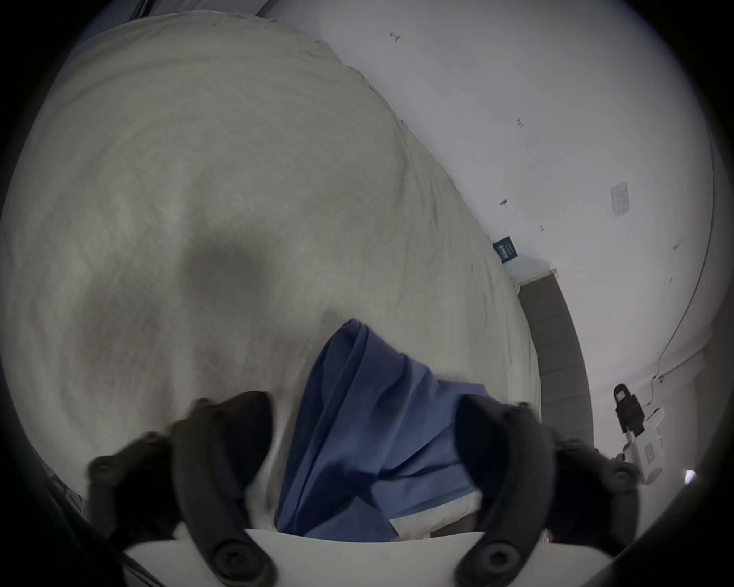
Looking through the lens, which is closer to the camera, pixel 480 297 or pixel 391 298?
pixel 391 298

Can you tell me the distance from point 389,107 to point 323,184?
767 mm

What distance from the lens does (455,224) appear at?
1.691 ft

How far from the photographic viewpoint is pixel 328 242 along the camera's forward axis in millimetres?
182

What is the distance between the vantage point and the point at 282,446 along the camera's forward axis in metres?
0.10

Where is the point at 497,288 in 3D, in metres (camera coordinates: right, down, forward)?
(0.459, -0.023, 0.683)

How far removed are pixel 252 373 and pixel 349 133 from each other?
1.148 ft

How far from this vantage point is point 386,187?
0.30 m

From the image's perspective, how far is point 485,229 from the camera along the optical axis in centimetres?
109.2

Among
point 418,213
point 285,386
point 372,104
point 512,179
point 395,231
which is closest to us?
point 285,386

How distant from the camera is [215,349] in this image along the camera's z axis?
9.7 centimetres

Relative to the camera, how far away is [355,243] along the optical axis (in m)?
0.21

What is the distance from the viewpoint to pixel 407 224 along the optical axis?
0.30m

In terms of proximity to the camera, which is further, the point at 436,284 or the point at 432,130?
the point at 432,130

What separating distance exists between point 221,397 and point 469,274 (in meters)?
0.49

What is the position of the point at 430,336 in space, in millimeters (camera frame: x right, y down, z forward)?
(76, 51, 255)

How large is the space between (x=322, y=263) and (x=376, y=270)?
0.07 meters

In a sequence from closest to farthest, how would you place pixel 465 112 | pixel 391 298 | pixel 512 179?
1. pixel 391 298
2. pixel 465 112
3. pixel 512 179

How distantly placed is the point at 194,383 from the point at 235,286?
6.1 centimetres

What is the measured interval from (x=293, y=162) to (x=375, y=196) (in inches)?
4.68

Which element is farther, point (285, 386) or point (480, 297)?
point (480, 297)

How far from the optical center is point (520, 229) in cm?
101.9

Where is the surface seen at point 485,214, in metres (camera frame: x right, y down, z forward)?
(0.645, -0.437, 1.029)
